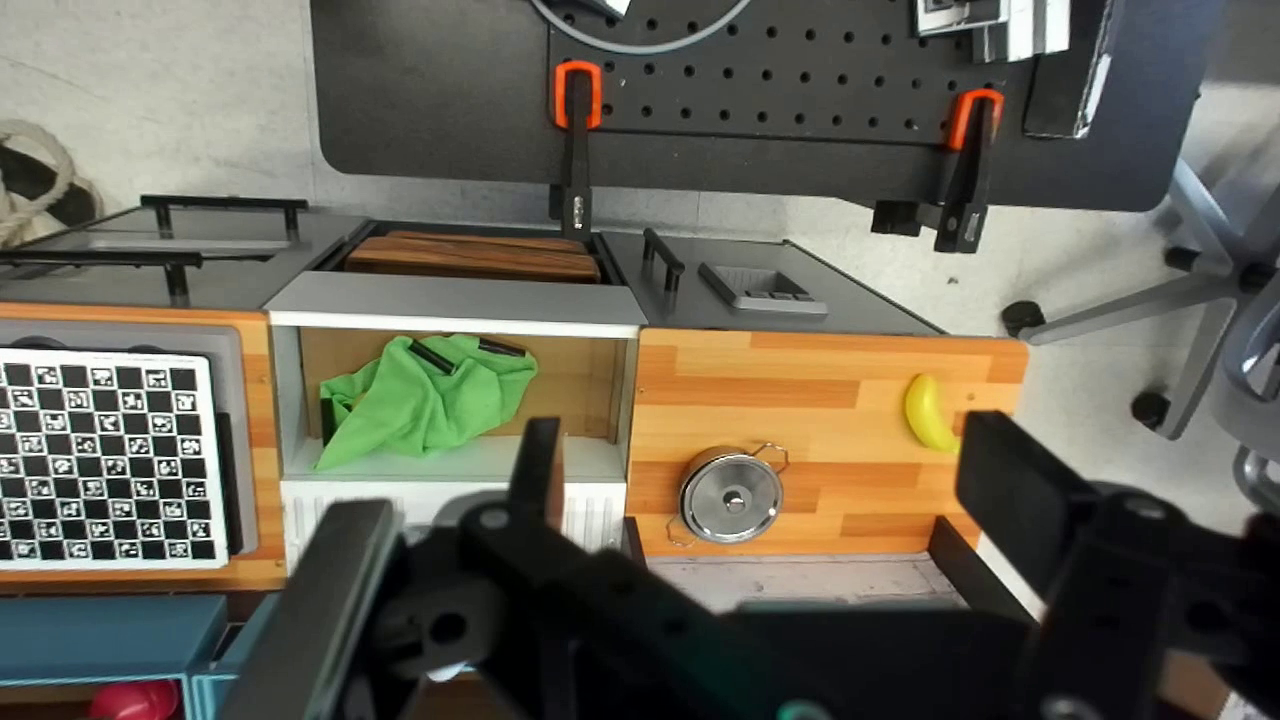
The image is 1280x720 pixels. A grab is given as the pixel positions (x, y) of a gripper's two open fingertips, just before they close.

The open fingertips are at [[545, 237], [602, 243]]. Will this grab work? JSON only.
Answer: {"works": false, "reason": "slips"}

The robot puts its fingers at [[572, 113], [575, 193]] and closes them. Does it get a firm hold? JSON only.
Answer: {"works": false, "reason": "too_narrow"}

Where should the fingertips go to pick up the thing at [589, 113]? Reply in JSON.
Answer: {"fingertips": [[547, 152], [603, 153]]}

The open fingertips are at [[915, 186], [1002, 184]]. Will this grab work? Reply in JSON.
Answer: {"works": true}

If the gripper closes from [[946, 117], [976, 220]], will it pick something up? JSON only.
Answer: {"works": false, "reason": "finger_hits_object"}

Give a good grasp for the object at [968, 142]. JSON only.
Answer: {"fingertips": [[926, 178], [994, 173]]}

